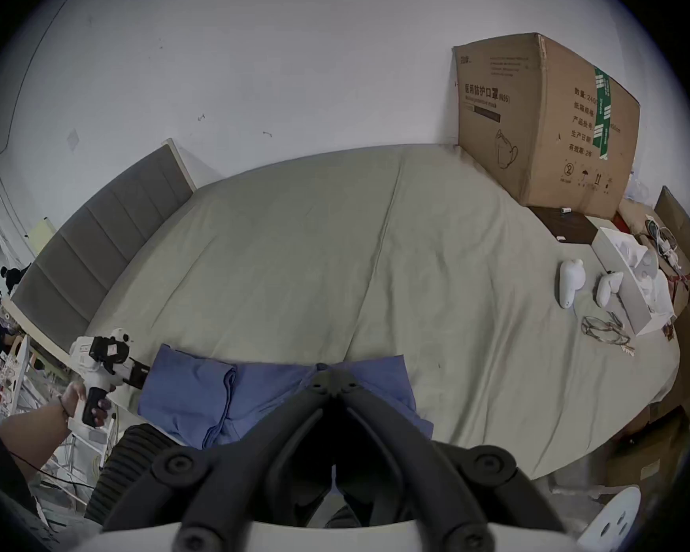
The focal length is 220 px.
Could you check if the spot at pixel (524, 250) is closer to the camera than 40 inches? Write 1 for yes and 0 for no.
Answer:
1
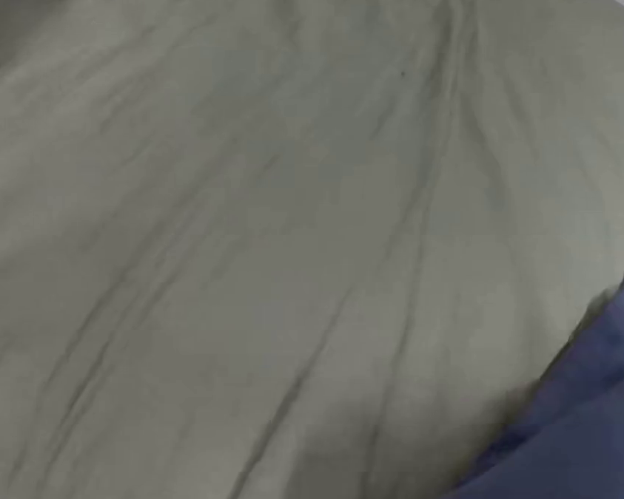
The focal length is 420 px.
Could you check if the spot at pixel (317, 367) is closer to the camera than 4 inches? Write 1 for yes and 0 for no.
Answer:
0
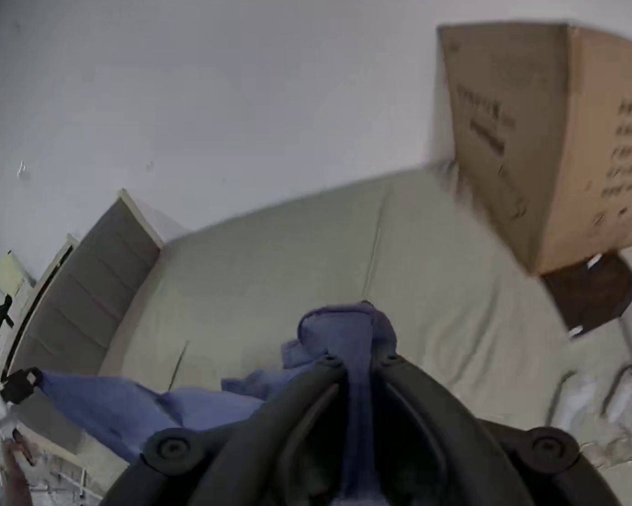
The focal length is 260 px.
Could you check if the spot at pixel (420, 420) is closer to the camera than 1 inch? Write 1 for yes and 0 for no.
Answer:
0
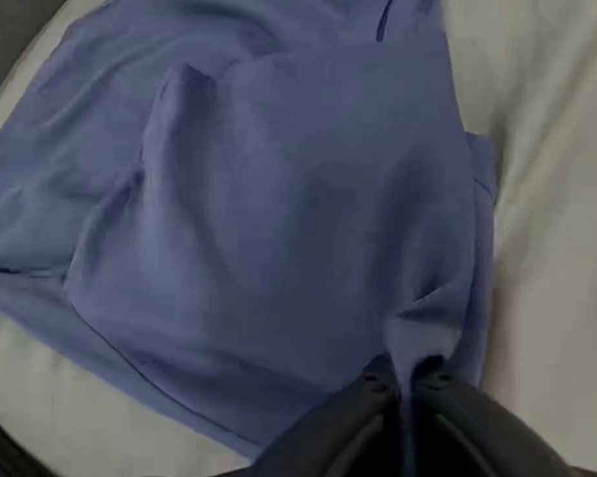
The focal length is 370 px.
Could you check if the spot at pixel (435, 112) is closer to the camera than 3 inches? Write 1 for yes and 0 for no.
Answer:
0
